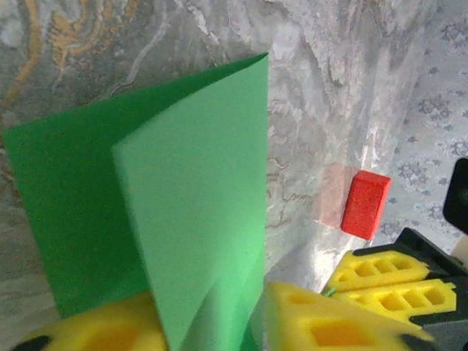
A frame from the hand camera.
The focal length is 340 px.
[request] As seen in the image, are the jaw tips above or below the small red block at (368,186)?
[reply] Below.
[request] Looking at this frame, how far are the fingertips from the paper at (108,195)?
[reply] About 42mm.
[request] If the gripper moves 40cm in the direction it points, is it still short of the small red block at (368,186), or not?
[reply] No.
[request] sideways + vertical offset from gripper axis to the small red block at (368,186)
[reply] 140mm right; 81mm down.
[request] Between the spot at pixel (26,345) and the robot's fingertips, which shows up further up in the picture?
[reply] The robot's fingertips.
